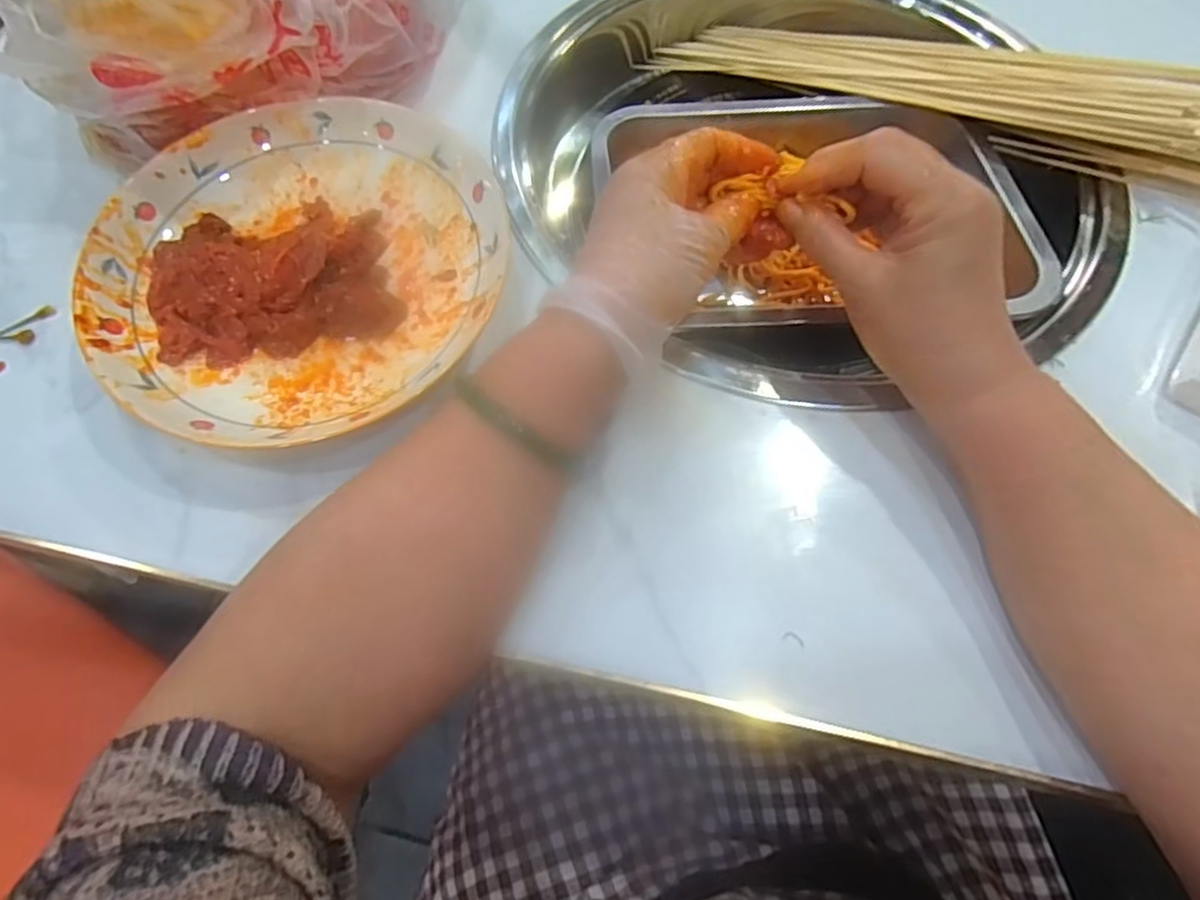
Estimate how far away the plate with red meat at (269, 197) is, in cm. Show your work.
Opposite edges: (71, 276), (505, 273)
Actual span ≈ 24.7 cm
Span in pixels = √((505 − 71)² + (276 − 273)²) = 434 px
Focal length ≈ 700 px
Distance from the camera = focal length × actual span ÷ span in pixels = 700 × 24.7 ÷ 434 = 39.8 cm
